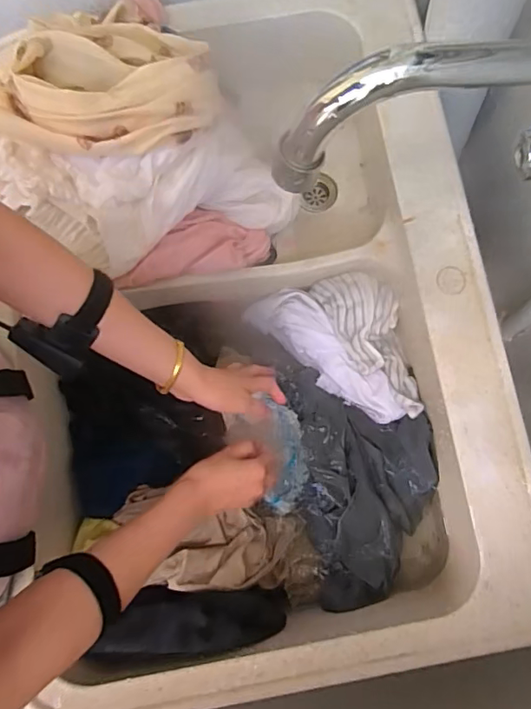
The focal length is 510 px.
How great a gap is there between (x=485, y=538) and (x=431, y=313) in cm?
25.9

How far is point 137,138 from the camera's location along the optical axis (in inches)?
22.85

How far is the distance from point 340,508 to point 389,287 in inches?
12.07

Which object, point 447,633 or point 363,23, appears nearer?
point 447,633

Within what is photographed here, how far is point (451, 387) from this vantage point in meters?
0.563

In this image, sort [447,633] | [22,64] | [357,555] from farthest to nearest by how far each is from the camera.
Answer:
[357,555] → [22,64] → [447,633]

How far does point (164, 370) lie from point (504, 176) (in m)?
0.605

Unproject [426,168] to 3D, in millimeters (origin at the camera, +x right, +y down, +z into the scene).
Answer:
(202, -223, 620)

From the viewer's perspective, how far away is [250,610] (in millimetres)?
561

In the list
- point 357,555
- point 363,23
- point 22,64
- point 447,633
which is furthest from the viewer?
point 363,23

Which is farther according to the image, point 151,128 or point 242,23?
point 242,23

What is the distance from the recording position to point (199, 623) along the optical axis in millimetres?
558

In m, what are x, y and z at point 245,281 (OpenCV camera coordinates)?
(-0.020, -0.094, 0.696)

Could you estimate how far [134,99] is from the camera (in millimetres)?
569

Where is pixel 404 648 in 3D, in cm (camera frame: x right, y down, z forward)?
(14.8, 30.8, 50.4)

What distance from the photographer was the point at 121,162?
1.974 ft

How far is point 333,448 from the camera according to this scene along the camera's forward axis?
0.665 meters

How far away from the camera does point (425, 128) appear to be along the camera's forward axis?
63.1cm

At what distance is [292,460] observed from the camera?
677mm

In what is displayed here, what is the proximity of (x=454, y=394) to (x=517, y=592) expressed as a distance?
218 millimetres

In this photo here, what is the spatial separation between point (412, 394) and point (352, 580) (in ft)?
0.805

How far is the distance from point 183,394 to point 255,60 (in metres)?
0.514
